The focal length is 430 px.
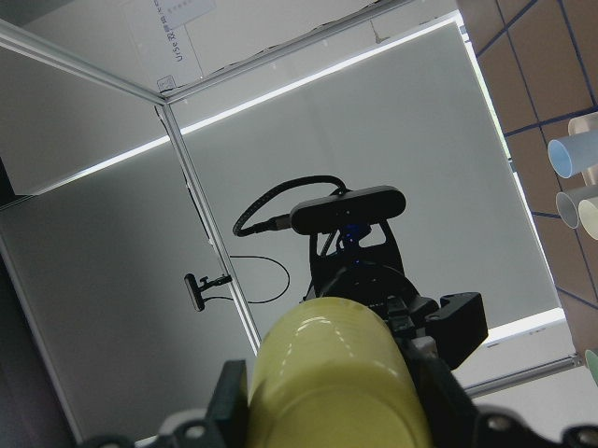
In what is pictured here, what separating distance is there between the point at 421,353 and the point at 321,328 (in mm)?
63

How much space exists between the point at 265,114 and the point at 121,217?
108.6 cm

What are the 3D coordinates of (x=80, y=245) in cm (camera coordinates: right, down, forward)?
(-138.9, 13.8, 274.1)

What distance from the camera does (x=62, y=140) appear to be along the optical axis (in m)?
2.682

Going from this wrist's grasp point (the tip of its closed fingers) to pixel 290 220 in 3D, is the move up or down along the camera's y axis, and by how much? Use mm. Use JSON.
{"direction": "up", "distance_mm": 61}

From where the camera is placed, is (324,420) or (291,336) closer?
(324,420)

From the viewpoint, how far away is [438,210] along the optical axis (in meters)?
2.470

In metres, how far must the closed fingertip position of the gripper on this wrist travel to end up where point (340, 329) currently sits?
0.019

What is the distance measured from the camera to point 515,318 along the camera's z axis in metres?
2.458

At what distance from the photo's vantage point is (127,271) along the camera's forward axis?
2705mm

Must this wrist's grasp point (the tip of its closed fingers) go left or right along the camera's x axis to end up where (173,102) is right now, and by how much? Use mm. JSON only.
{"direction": "left", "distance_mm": 410}

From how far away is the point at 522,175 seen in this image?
48.53 inches

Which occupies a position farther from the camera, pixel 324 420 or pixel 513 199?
pixel 513 199

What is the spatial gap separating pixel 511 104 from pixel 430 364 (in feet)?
3.817

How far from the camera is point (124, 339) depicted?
108.42 inches

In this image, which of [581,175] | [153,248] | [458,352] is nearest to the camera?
[458,352]

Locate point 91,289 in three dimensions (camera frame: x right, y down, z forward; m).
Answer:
(-1.333, 0.418, 2.758)

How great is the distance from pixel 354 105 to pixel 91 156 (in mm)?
1626

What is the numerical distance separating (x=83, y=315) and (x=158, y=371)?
60.1cm

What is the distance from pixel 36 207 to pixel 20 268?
16.78 inches

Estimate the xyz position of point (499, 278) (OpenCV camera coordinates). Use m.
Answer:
(1.119, 0.308, 2.451)

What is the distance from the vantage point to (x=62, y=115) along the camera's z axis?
2.663 meters

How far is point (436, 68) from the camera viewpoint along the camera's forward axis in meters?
2.391

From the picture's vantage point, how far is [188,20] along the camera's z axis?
250.5 centimetres

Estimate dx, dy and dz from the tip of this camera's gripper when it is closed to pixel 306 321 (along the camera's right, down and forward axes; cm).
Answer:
(-0.9, -1.8, 1.4)

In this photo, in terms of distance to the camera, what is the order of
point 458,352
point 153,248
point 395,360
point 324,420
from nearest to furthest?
point 324,420 < point 395,360 < point 458,352 < point 153,248

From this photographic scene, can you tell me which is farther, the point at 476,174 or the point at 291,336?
the point at 476,174
